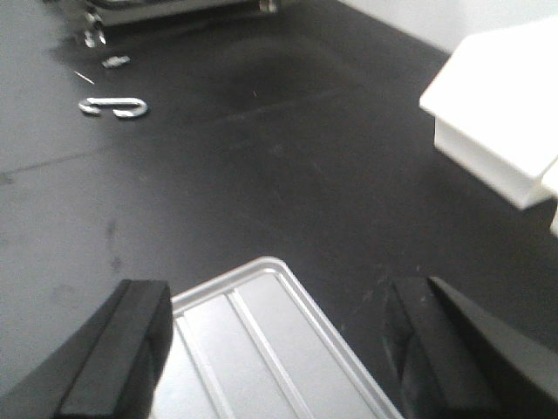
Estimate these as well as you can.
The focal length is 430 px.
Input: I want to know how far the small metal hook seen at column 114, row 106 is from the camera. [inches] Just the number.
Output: 24.8
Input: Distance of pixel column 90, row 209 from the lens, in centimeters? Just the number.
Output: 46.6
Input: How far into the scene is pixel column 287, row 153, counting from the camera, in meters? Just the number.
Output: 0.546
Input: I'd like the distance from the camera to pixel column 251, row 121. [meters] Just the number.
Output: 0.602
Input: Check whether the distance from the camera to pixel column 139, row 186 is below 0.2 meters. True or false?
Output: False
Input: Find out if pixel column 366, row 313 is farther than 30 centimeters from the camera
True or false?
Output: True
